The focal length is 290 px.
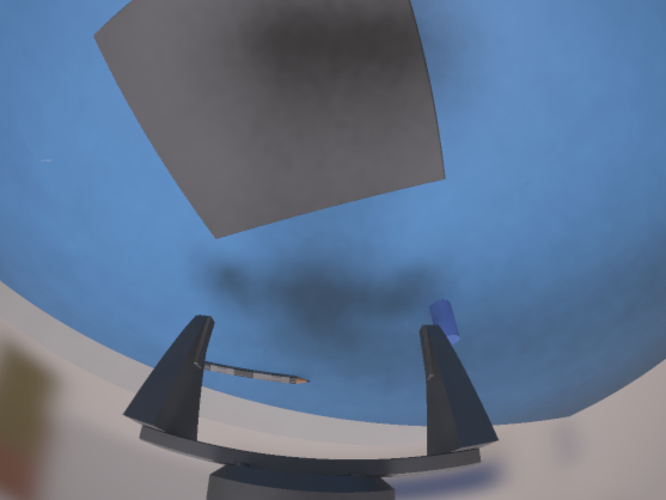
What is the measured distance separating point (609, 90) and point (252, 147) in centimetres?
16.6

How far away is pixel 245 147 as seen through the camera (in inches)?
3.57

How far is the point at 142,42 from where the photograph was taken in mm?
62

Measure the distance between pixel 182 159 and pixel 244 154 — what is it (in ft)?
0.081

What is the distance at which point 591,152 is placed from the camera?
4.12 inches

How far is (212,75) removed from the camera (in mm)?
73

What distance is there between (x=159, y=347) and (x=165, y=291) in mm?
121

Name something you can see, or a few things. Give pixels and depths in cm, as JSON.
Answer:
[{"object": "box", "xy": [277, 84], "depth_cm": 7.6}, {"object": "pencil", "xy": [254, 373], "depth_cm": 27.3}, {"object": "cap", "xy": [445, 319], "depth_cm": 17.6}]

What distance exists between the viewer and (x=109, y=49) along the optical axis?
0.199 ft

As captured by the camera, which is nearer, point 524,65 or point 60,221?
point 524,65

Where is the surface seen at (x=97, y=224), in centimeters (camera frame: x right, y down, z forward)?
(-15.2, -1.6, 14.5)

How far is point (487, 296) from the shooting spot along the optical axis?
0.186 m

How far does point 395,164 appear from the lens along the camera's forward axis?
95mm

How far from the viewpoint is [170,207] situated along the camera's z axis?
5.41 inches

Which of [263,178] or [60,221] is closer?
[263,178]

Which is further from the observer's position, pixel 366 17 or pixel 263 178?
pixel 263 178

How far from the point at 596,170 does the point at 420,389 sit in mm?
303

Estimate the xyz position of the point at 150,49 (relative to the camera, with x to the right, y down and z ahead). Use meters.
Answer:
(-0.058, -0.063, 0.064)
